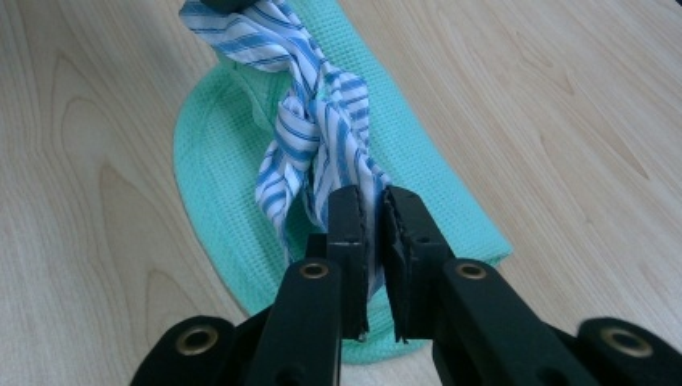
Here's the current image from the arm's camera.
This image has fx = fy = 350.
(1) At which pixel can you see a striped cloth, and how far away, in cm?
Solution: (314, 127), 10 centimeters
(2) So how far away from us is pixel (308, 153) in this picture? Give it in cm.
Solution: 10 centimeters
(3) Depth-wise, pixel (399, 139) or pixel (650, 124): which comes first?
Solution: Pixel (399, 139)
